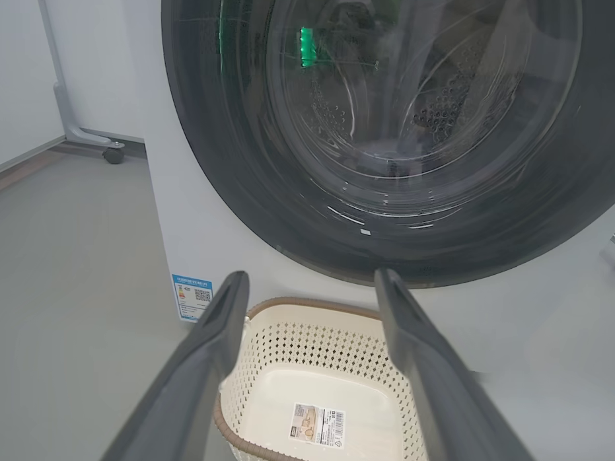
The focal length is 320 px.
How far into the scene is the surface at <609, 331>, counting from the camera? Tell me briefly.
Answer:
Estimated at 0.709 meters.
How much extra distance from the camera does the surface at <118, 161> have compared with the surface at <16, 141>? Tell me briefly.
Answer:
by 0.213 meters
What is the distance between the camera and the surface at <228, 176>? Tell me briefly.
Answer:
It's roughly 0.370 meters from the lens.
